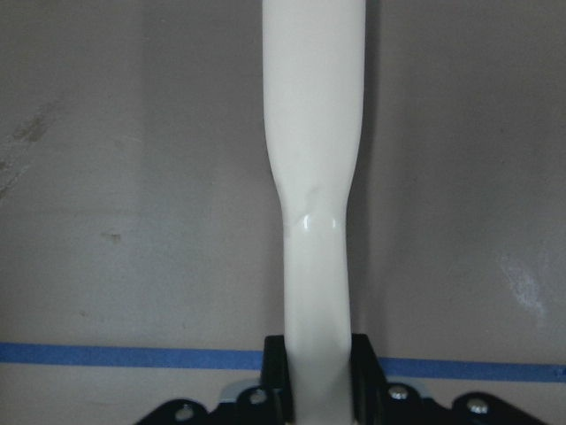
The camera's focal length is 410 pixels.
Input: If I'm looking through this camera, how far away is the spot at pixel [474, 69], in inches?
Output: Roughly 8.5 inches
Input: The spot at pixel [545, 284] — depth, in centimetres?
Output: Roughly 22.5 centimetres
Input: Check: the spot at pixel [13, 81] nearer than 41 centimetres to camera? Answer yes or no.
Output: Yes
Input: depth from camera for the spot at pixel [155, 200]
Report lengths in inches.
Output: Roughly 7.9 inches
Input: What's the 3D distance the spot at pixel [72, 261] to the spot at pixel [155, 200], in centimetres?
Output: Roughly 4.9 centimetres
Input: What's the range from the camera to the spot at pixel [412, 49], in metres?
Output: Roughly 0.211 metres
